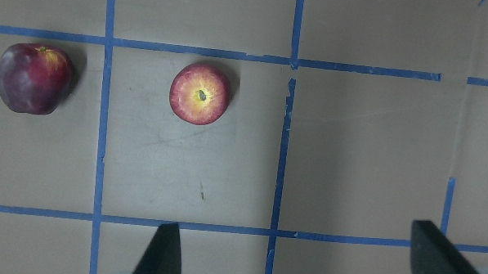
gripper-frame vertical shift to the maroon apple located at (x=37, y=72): Up by 51 millimetres.
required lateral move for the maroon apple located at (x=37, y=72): Left.
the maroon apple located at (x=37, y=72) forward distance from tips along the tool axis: 271 millimetres.
